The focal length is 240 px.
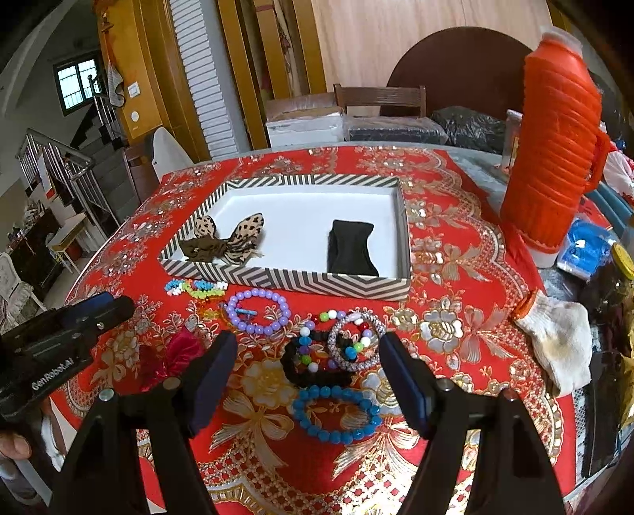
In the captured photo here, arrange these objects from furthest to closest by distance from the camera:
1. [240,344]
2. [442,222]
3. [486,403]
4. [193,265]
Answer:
[442,222] → [193,265] → [240,344] → [486,403]

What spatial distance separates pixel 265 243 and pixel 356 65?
3.685 ft

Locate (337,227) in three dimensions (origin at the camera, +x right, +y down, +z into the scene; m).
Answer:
(0.037, -0.052, 0.291)

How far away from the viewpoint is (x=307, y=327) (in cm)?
22.3

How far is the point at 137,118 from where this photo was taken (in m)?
0.933

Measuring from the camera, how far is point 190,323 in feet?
0.862

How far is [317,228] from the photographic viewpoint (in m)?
0.349

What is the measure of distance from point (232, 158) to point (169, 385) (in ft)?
2.492

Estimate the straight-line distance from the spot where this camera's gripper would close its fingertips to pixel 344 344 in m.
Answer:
0.089

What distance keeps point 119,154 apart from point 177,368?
3.722m

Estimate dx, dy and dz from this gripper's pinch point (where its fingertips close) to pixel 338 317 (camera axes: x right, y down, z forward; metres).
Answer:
(0.031, 0.010, 0.107)

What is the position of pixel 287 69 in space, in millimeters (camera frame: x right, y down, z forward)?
(-91, -952, 856)

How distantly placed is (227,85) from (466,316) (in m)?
1.397

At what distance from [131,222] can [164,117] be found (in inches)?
33.95

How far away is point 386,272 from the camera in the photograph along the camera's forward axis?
10.73 inches

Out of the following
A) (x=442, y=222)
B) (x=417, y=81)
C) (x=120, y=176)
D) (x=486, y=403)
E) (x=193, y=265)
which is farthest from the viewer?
(x=120, y=176)

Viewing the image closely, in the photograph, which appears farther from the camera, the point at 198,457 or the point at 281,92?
the point at 281,92

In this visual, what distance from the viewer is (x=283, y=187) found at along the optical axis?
16.90 inches

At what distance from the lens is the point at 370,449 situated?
0.148 metres

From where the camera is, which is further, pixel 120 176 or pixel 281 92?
pixel 120 176

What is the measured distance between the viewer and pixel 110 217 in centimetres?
184.1

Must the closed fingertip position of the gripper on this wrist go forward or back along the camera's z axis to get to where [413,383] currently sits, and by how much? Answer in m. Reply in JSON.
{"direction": "back", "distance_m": 0.053}

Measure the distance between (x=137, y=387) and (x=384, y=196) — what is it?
45.8 cm

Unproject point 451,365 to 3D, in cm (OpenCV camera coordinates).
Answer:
(13.5, 8.8, 18.3)

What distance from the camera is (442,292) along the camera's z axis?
0.791 feet

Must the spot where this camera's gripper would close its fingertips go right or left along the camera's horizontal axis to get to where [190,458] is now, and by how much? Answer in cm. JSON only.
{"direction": "left", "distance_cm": 3.3}

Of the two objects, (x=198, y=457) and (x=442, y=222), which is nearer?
(x=198, y=457)
